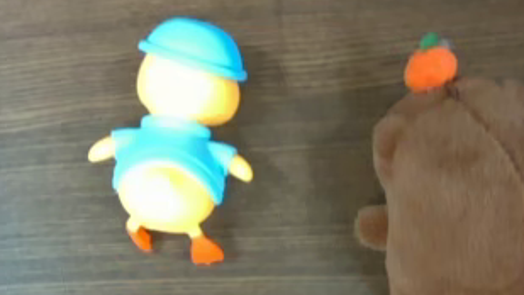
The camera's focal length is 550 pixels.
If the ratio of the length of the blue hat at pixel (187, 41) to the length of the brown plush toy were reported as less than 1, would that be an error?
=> No.
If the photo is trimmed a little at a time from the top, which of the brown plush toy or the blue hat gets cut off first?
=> The blue hat.
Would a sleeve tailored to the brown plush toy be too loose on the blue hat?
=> Yes.
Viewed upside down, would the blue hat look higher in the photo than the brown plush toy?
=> No.
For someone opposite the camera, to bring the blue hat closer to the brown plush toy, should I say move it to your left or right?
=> Left.
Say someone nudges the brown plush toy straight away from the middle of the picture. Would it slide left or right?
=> Right.
